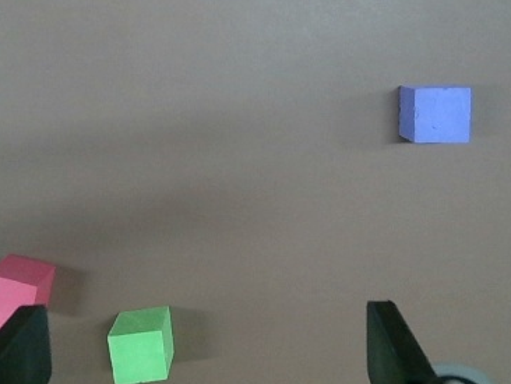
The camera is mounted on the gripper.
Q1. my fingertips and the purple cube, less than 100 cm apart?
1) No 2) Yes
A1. 2)

